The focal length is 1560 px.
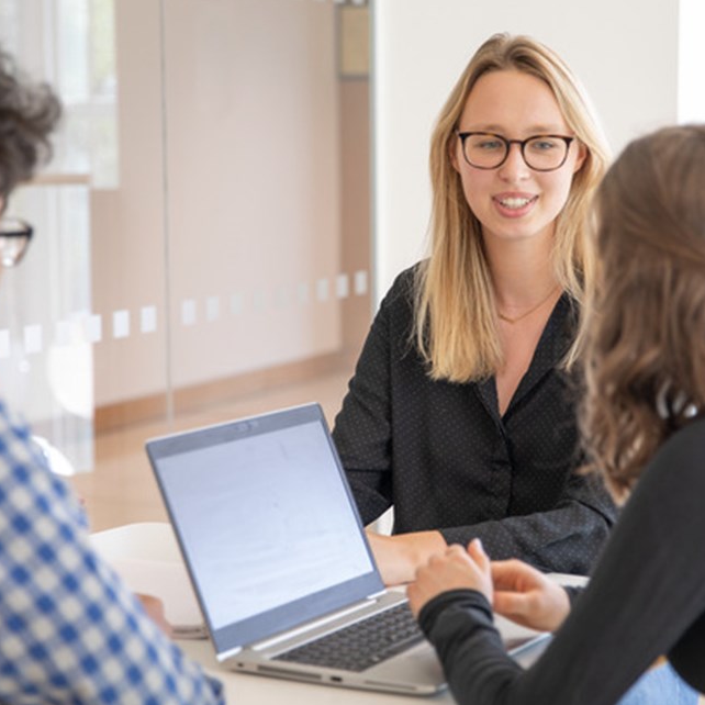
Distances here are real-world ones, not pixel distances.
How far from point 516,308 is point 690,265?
1084 mm

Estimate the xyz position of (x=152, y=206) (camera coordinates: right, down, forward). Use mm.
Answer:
(-535, -388, 4176)

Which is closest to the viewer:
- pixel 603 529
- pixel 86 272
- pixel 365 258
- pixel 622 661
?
pixel 622 661

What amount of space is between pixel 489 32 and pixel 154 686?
3640mm

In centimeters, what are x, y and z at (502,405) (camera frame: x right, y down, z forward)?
(23, 8, 243)

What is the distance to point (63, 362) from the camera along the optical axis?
4013 millimetres

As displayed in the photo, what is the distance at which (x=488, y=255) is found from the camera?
255 centimetres

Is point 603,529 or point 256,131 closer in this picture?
point 603,529

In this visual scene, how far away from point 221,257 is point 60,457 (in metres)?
0.74

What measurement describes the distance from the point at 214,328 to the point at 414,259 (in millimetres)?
820

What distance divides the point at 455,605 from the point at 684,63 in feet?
10.2

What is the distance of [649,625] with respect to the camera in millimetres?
1395

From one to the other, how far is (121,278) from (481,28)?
54.2 inches

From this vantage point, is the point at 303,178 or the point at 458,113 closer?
the point at 458,113

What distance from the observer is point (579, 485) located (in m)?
2.33

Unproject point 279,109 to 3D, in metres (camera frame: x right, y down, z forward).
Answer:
(-0.21, -0.71, 4.55)

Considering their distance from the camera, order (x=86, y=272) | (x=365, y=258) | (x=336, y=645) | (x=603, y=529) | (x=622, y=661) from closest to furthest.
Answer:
1. (x=622, y=661)
2. (x=336, y=645)
3. (x=603, y=529)
4. (x=86, y=272)
5. (x=365, y=258)

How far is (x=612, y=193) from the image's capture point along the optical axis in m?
1.50

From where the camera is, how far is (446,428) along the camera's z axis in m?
2.45

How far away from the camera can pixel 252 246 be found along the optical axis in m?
4.49

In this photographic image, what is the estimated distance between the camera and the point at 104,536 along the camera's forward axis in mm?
2322

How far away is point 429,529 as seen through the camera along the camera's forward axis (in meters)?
2.47

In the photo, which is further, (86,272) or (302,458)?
(86,272)
